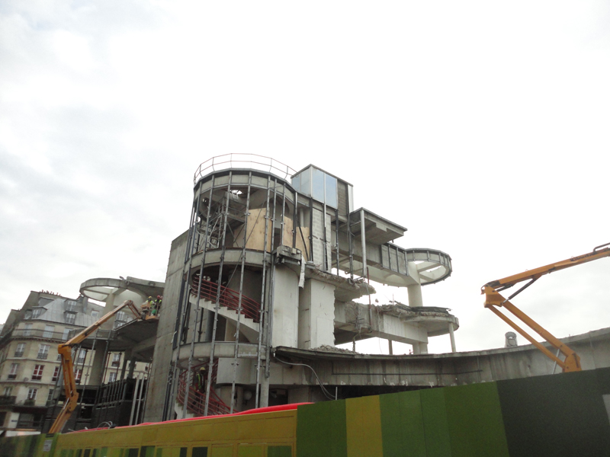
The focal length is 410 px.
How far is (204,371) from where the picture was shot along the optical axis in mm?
22797

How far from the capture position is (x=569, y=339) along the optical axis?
53.9 ft

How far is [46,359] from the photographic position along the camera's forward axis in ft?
211

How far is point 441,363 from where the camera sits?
22.3 meters

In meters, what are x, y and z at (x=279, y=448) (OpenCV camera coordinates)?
(-0.42, 3.62, 6.81)

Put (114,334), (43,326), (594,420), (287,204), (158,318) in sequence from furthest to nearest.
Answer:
(43,326) > (114,334) > (158,318) > (287,204) > (594,420)

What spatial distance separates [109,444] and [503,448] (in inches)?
444

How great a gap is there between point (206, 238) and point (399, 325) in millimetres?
16361

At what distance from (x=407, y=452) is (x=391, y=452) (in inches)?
9.4

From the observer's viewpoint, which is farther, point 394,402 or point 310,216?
point 310,216

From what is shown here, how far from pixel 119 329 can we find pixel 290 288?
2309cm

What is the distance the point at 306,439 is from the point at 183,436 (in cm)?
394

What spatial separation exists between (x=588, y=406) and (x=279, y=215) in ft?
78.1

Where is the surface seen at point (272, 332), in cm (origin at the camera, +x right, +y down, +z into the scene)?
(-171, 550, 2191)

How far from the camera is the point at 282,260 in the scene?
2328cm

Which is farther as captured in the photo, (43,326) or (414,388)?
(43,326)

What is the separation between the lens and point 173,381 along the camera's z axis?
2172cm

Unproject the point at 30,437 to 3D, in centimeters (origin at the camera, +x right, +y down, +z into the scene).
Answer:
(-1092, 834, 1650)

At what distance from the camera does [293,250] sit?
23.8 m

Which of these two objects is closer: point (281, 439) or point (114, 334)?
point (281, 439)

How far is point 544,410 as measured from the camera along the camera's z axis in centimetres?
434

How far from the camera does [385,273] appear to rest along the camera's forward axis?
120 ft

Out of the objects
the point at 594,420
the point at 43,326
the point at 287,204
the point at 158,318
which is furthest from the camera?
the point at 43,326
